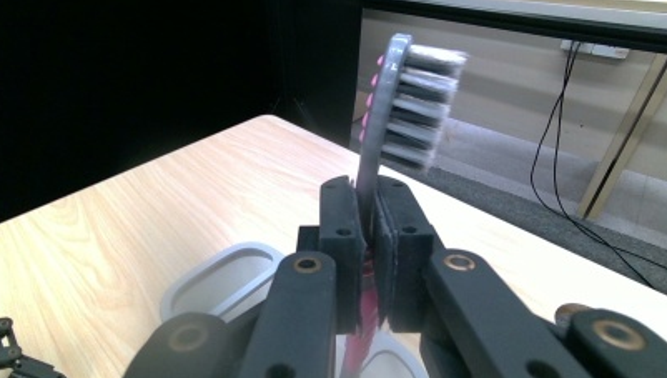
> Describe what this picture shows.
A black robotic gripper holds a grey and pink toothbrush upright above a light wooden table with a pale tray-like object on it, while black cables hang by the wall in the background.
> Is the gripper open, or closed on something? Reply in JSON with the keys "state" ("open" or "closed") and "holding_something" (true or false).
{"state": "closed", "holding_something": true}
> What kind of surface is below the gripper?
It is a light wood-grain tabletop with a rounded corner.
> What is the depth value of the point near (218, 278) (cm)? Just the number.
23.4
